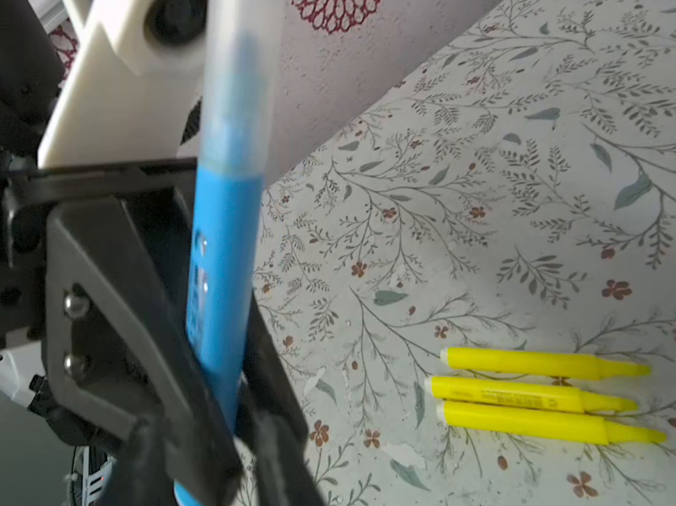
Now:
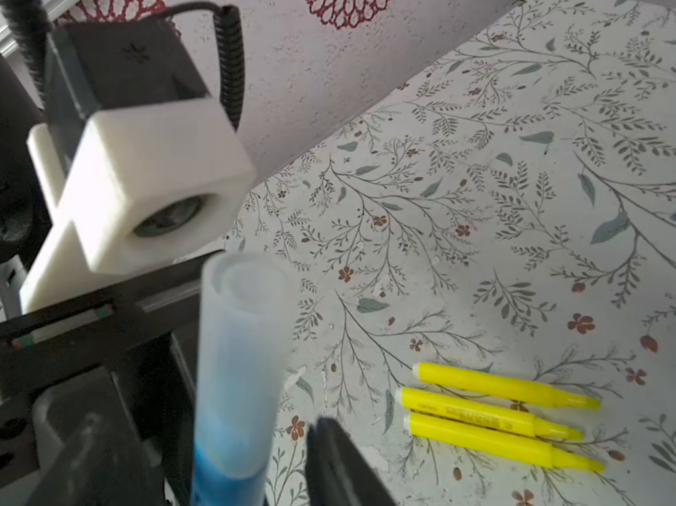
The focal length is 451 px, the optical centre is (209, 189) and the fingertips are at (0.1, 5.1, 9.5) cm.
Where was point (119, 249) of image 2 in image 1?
[137, 31]
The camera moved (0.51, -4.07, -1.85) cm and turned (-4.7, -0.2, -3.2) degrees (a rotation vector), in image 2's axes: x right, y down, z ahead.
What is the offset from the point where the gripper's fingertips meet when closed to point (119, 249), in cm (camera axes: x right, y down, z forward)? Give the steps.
In image 1: (137, 31)
Lens distortion: small
With the camera's turn undone = (137, 31) rotated by (4.7, 0.2, 3.2) degrees = (147, -16)
Parallax in y = -16 - 249 = -265 px
Pixels from centre = -16 - 189 = -205 px
Depth = (focal length * move down - pixels from centre * move ahead) / parallax = (451 * (-4.07) - (-205) * (-1.85)) / (-265) = (-1835.57 - 379.25) / (-265) = -2214.82 / (-265) = 8.4 cm
Right of the camera = (x - centre x) * depth / focal length = (119 - 209) * 8.4 / 451 = -1.7 cm
Down from the camera = (y - centre y) * depth / focal length = (249 - 189) * 8.4 / 451 = 1.1 cm
From the fingertips = (right, down, depth) - fingertips = (-1.7, 1.1, 8.4) - (0.1, 5.1, 9.5) = (-1.8, -4.0, -1.1) cm
Would closing now pinch that exact spot? no
